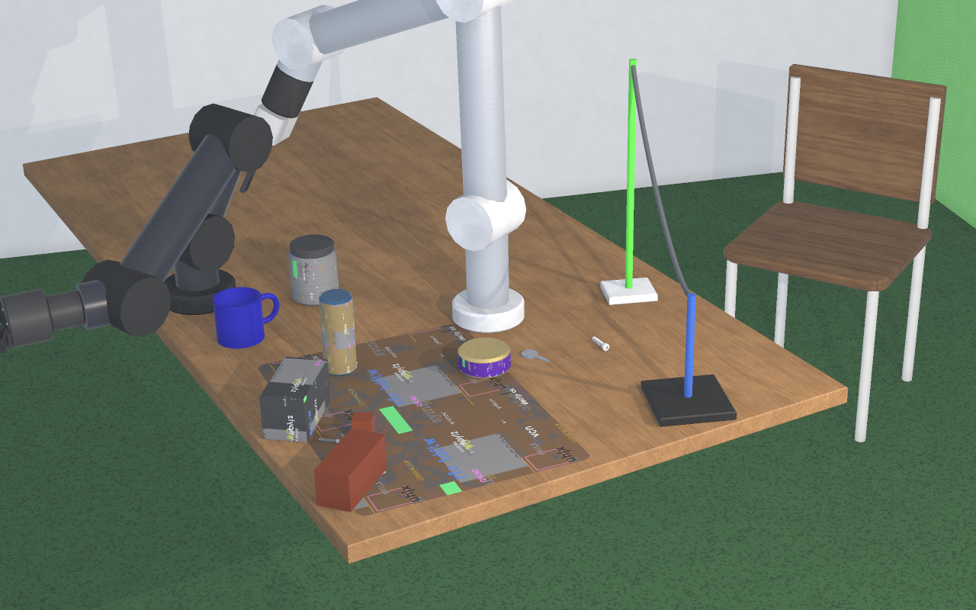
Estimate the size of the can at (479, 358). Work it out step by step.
True span ≈ 8.3 cm
Endpoints: (458, 358), (510, 358)
Span in pixels = 510 - 458 = 52 px
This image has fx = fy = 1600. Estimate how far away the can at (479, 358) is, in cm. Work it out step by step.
Distance = focal length × true span / span in pixels = 1600 × 8.3 / 52 = 255.4 cm
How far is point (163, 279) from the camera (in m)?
2.61
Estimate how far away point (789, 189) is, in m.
4.41
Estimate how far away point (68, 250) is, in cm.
540.5
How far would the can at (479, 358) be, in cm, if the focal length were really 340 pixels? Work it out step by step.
Distance = focal length × true span / span in pixels = 340 × 8.3 / 52 = 54.3 cm
